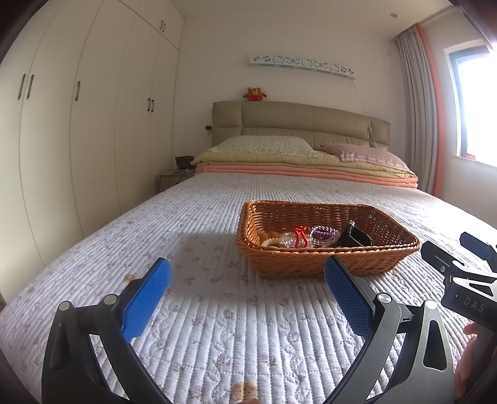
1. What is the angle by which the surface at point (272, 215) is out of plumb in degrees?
About 14°.
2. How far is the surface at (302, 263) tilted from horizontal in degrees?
About 56°.
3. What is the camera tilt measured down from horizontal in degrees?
About 17°.
